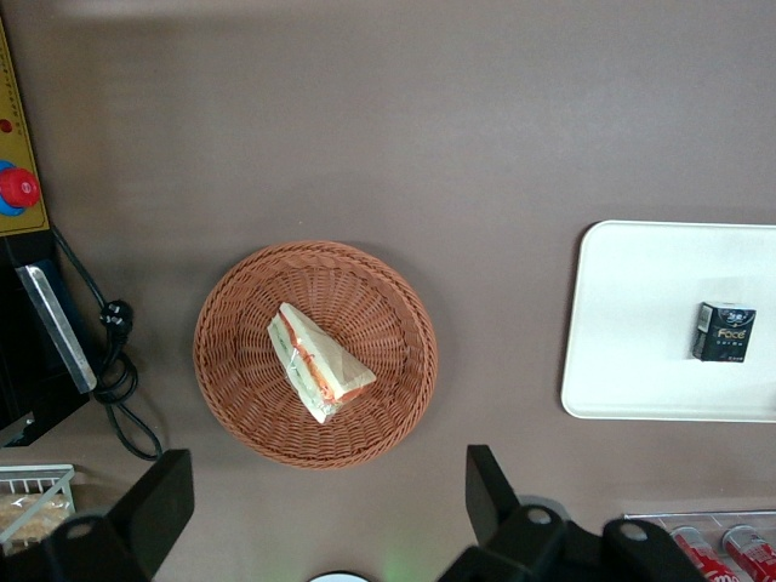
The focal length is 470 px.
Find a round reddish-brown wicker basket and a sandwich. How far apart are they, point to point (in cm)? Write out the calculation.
Round reddish-brown wicker basket: at (243, 377), depth: about 61.4 cm
Sandwich: at (319, 377), depth: about 51.3 cm
Gap in the image plane: about 11.7 cm
Depth gap = 61.4 - 51.3 = 10.1 cm
Distance = sqrt(gap in the image plane^2 + depth gap^2) = sqrt(11.7^2 + 10.1^2) = 15.5 cm
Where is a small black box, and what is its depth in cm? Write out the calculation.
Location: (724, 331)
Edge pixels: (719, 362), (728, 307)
Apparent size = sqrt((728 - 719)^2 + (362 - 307)^2) = 56 px
True size: about 7.2 cm
Distance from the camera = focal length * true size / apparent size = 470 * 7.2 / 56 = 60.4 cm
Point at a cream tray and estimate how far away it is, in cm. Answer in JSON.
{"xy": [631, 327], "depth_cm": 60.5}
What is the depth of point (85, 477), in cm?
66.7
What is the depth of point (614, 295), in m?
0.593
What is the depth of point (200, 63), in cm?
53.0
